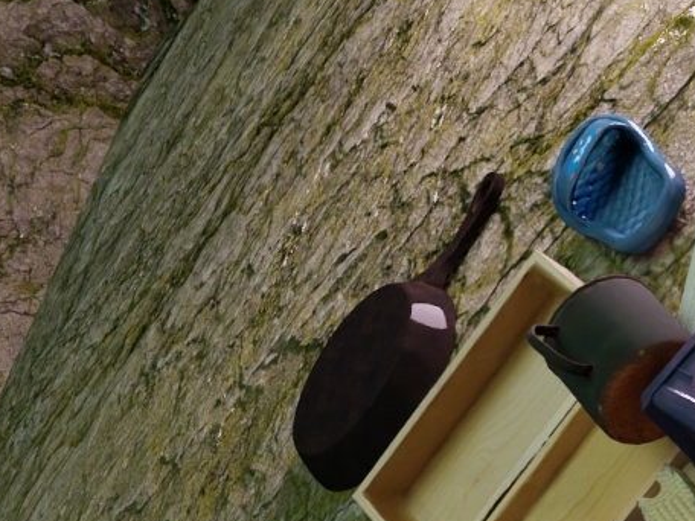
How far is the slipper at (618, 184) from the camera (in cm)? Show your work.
Edges: (558, 153), (679, 214)
Real size across the line of sight ≈ 11.2 cm
Size in the image = sqrt((679 - 558)^2 + (214 - 153)^2) = 136 px
Focal length ≈ 1400 px
Distance = focal length * real size / size in the image = 1400 * 11.2 / 136 = 115.3 cm
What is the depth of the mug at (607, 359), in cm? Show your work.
Edges: (556, 309), (664, 435)
Real size across the line of sight ≈ 10.7 cm
Size in the image = sqrt((664 - 556)^2 + (435 - 309)^2) = 166 px
Distance = focal length * real size / size in the image = 1400 * 10.7 / 166 = 90.2 cm
